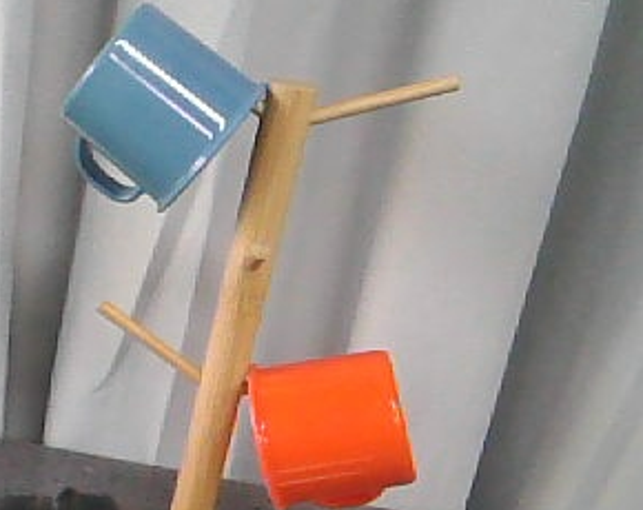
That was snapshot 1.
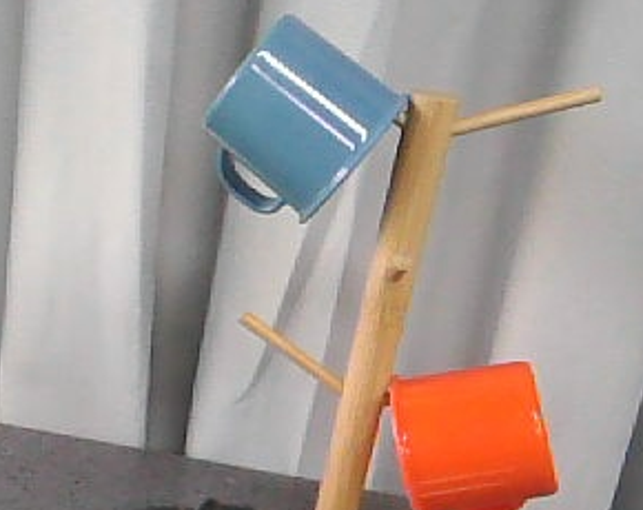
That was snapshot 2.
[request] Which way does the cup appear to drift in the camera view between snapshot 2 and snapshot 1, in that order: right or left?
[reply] left
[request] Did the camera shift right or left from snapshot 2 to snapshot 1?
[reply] right
